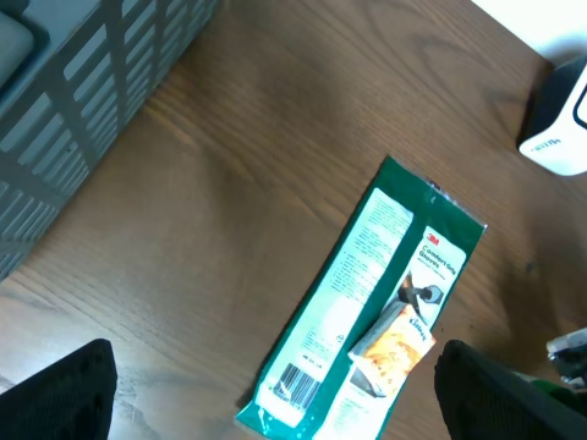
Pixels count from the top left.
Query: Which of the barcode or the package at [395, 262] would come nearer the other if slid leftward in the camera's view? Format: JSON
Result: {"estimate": "the package"}
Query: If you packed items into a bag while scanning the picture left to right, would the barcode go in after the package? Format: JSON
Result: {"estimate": "no"}
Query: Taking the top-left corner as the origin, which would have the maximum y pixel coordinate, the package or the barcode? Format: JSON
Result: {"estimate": "the barcode"}
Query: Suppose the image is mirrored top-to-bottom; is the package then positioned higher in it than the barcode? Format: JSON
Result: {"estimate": "no"}
